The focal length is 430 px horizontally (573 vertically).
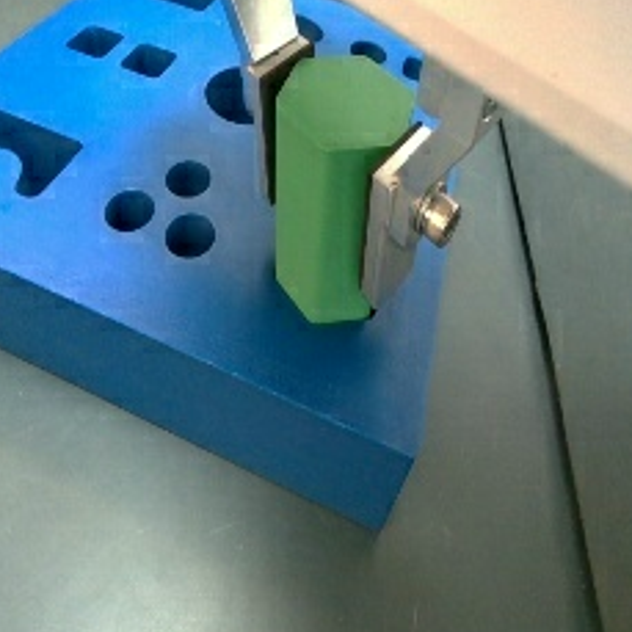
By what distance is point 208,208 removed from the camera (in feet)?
0.56

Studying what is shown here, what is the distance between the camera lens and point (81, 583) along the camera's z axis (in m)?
0.15

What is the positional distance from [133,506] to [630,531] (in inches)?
7.19

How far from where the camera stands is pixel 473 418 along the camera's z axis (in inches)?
7.72

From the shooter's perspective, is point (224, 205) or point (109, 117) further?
point (109, 117)

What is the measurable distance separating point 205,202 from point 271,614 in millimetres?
118

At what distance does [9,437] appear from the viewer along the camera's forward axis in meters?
0.17

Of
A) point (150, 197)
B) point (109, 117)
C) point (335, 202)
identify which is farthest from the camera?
point (109, 117)

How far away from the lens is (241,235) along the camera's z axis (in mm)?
166

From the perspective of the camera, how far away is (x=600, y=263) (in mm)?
211

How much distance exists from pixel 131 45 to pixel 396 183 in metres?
0.19

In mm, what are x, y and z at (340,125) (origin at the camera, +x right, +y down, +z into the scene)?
(7, -39, 116)

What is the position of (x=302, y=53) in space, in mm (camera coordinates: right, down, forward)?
(-4, -60, 130)

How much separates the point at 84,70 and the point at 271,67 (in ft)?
0.46

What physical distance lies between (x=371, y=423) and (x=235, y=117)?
16.9cm

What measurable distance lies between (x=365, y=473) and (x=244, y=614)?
0.06 metres

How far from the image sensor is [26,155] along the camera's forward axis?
198mm

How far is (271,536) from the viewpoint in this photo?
6.37 inches

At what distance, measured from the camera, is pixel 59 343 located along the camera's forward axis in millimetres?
165

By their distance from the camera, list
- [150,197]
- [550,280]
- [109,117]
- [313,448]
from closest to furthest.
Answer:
[313,448] < [150,197] < [109,117] < [550,280]

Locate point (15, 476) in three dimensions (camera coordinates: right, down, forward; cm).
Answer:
(-11.4, 4.6, 16.2)

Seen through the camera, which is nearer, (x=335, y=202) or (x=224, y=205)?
(x=335, y=202)

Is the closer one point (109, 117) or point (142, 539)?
point (142, 539)
